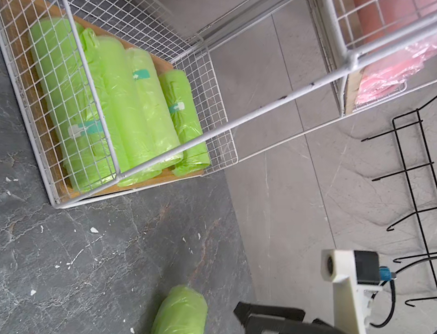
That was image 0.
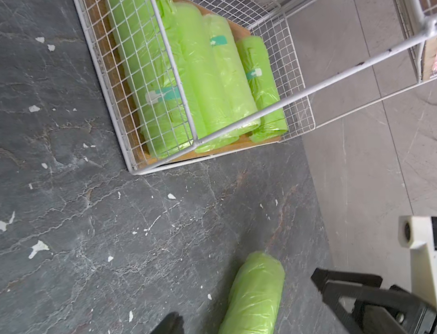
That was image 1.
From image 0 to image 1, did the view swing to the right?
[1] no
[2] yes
1
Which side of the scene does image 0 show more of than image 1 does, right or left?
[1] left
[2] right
2
